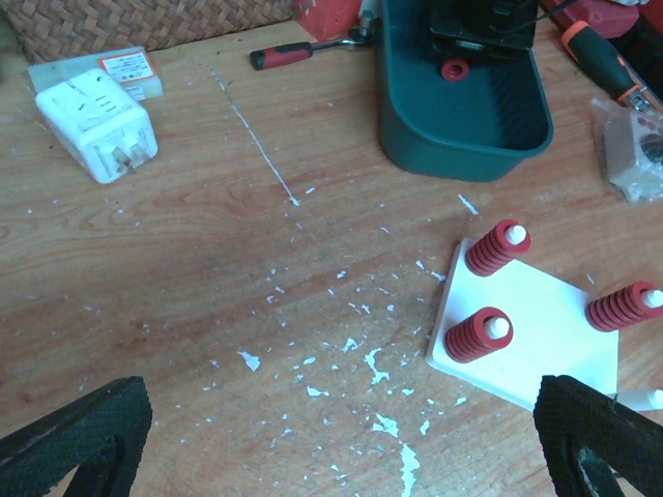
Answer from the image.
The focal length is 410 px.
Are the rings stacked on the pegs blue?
No, they're red.
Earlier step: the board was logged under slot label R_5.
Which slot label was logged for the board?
R_5
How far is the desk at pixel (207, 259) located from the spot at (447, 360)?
20.4 centimeters
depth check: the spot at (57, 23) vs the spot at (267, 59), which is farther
The spot at (267, 59)
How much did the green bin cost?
Can't tell from the photo.
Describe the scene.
A worn wooden tabletop with chipped white flecks holds a white board whose pegs carry stacks of red rings. A dark green bin with a red ring inside sits near the top, with hand tools and a white plug adapter around it. Two black gripper fingers show at the lower corners.
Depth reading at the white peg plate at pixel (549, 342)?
33.9 centimeters
